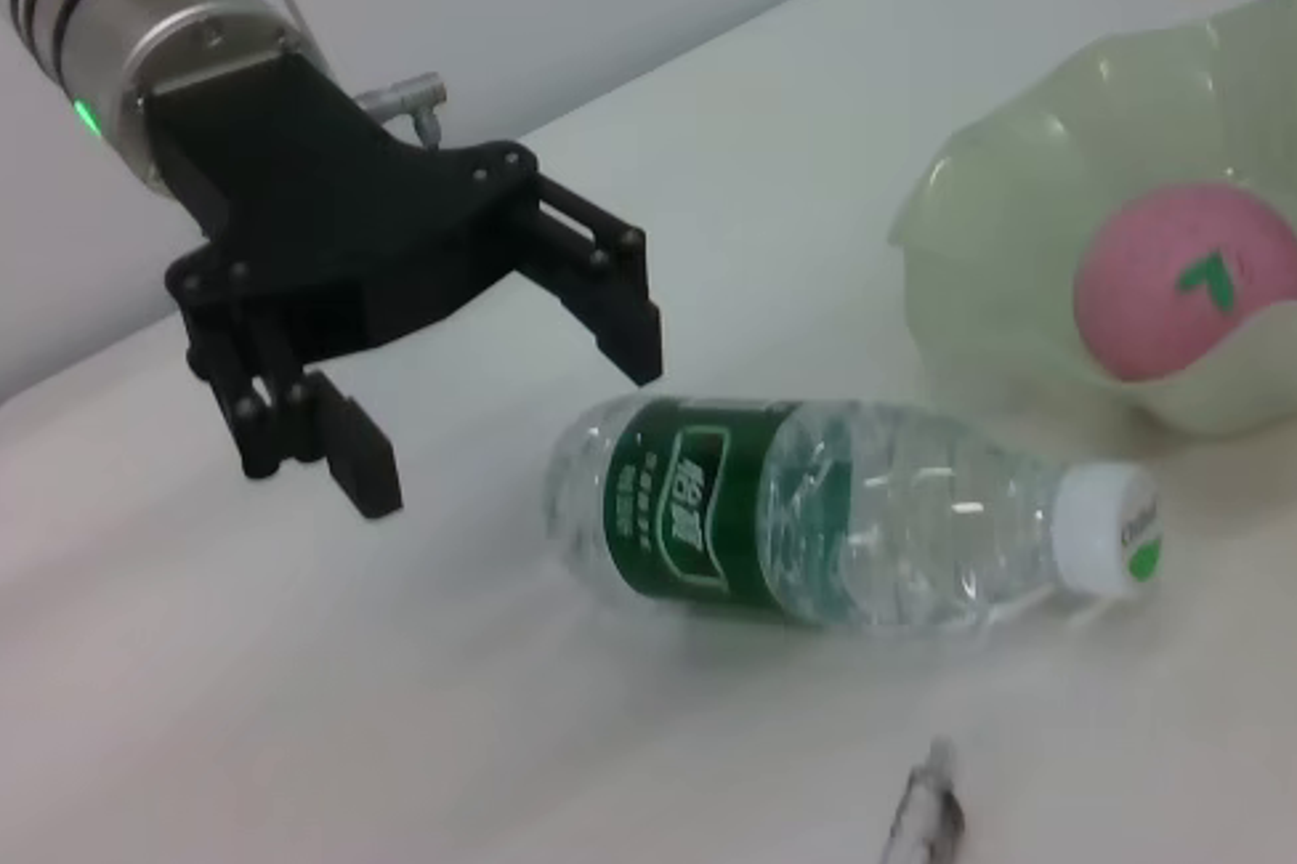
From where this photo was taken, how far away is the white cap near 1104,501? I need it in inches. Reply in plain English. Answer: The white cap near 1104,501 has a depth from the camera of 15.3 inches.
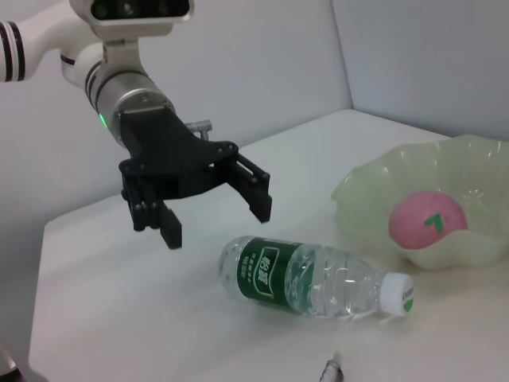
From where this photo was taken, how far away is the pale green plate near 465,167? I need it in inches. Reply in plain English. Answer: The pale green plate near 465,167 has a depth from the camera of 21.1 inches.
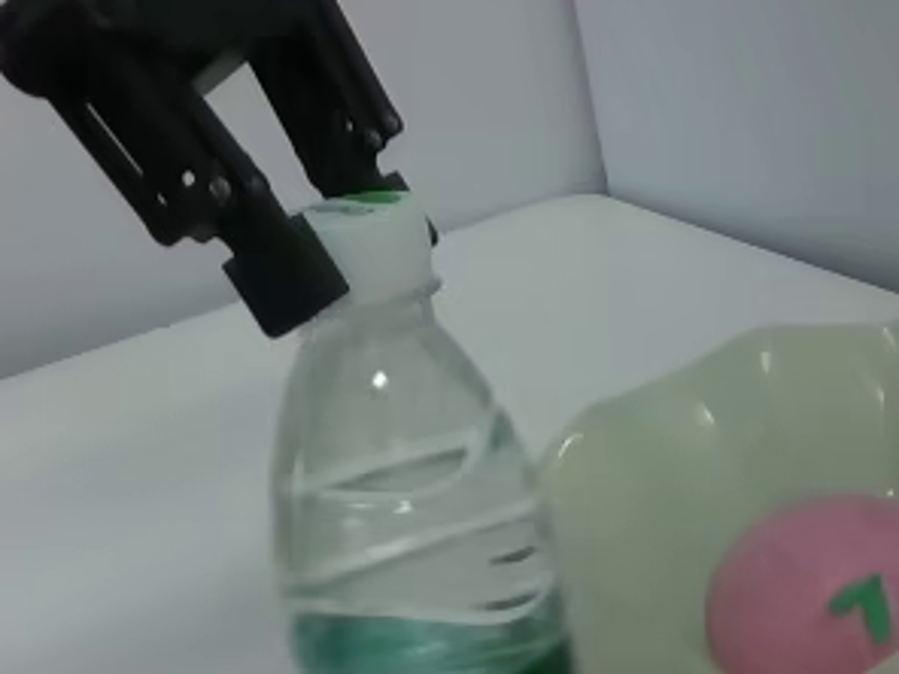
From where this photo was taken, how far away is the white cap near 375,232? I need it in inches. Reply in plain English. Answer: The white cap near 375,232 has a depth from the camera of 13.9 inches.
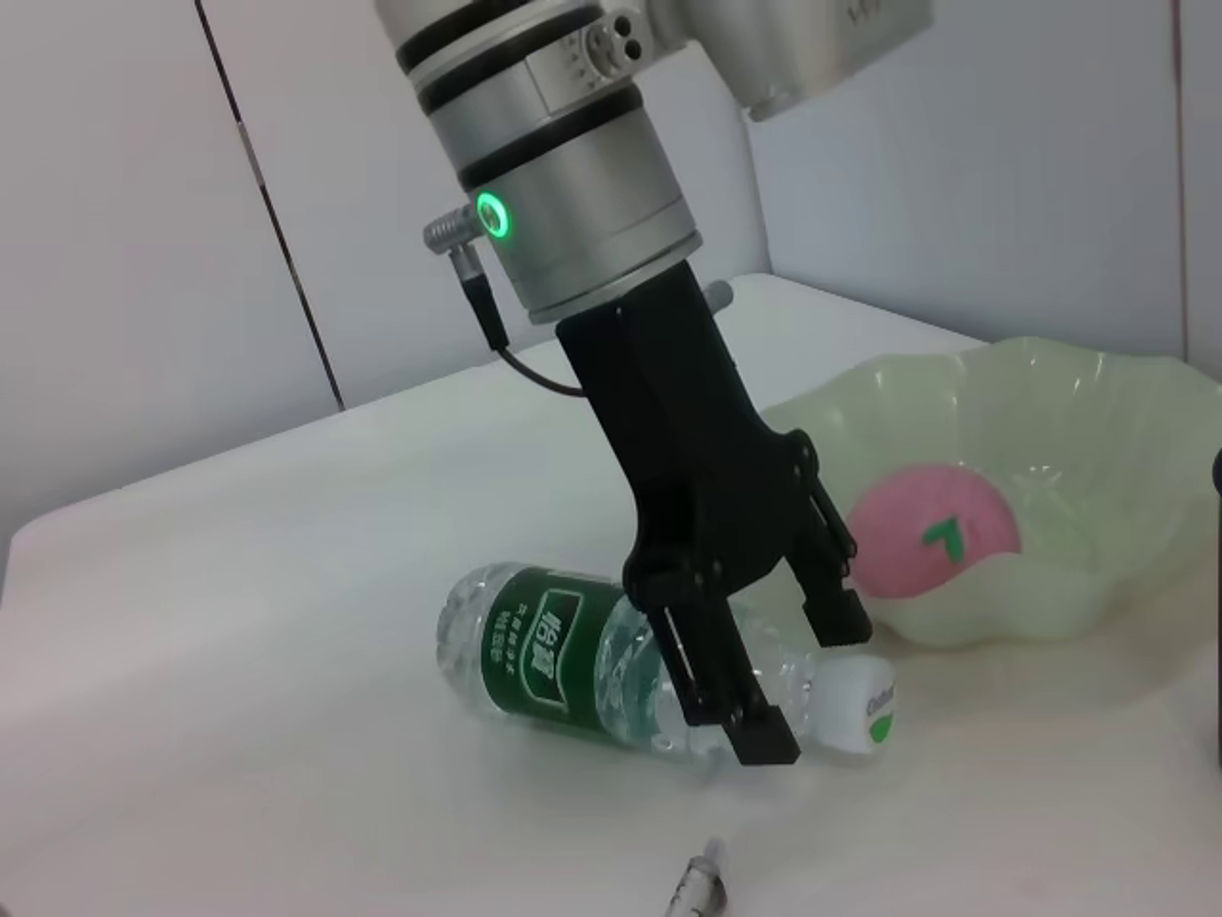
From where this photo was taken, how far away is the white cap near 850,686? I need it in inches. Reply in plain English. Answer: The white cap near 850,686 has a depth from the camera of 15.0 inches.
